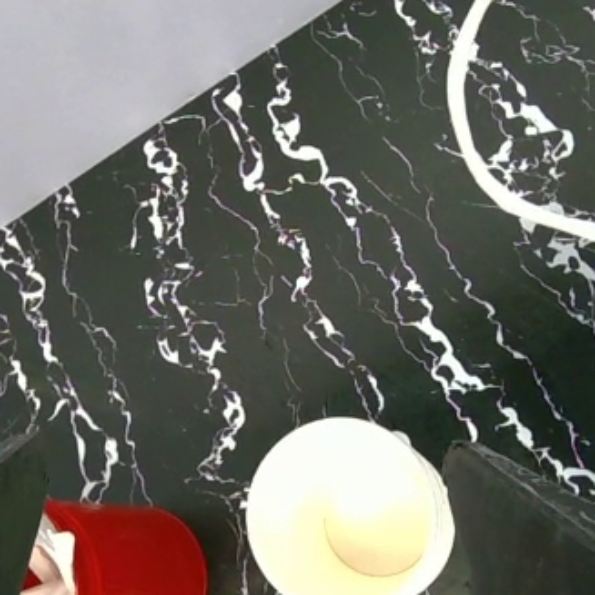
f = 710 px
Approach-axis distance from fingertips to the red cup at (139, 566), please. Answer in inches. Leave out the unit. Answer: 4.0
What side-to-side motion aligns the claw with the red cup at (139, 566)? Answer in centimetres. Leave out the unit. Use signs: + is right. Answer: -6.7
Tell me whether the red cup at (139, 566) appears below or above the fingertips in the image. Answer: below
